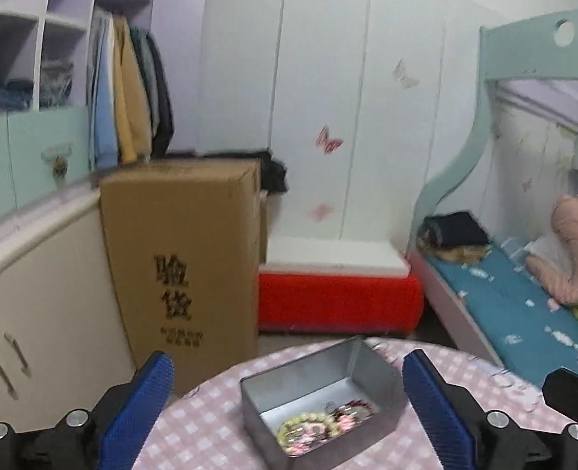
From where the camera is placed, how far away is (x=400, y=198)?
1568mm

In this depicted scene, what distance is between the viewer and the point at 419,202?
1.551 m

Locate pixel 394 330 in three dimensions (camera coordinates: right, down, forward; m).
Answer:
(0.512, 0.454, 1.421)

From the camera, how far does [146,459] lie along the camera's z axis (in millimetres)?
224

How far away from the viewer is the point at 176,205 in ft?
2.640

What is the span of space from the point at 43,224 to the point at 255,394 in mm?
719

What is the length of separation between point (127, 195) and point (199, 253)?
10.52 inches

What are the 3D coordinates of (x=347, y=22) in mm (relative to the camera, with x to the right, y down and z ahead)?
(270, -1024, 1250)

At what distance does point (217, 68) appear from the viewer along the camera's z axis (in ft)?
4.345

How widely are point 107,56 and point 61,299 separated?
763 mm

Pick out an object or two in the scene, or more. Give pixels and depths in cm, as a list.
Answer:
- red bench (339, 294): 133.8 cm
- jewelry (318, 427): 27.2 cm
- grey metal tin (354, 389): 33.2 cm
- cardboard box (186, 264): 87.6 cm

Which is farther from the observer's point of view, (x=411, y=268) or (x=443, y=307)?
(x=411, y=268)

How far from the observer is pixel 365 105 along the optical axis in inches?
55.22

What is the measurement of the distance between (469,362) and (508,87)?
64.03 inches

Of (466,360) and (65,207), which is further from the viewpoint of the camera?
(65,207)

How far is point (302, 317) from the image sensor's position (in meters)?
1.380

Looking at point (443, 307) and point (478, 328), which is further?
point (443, 307)

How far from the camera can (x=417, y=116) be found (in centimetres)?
141.1
